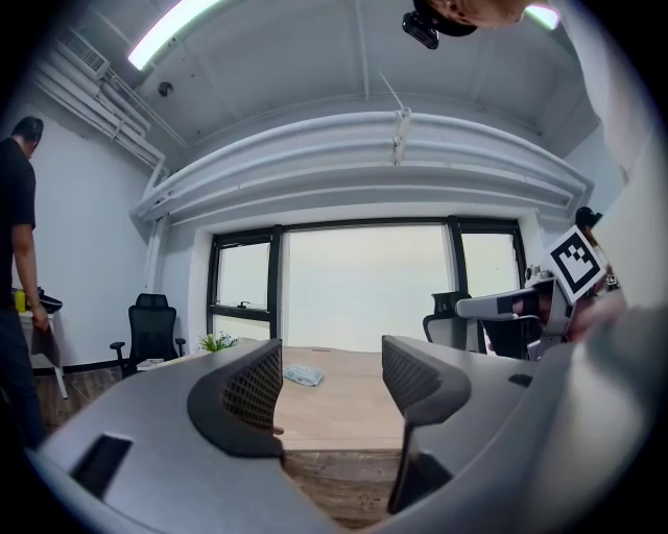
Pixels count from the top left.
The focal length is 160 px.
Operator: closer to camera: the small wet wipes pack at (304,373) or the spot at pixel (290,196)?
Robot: The small wet wipes pack at (304,373).
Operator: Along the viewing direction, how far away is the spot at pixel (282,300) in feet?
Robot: 4.8 ft.
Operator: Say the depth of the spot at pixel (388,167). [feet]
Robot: 3.3 ft.
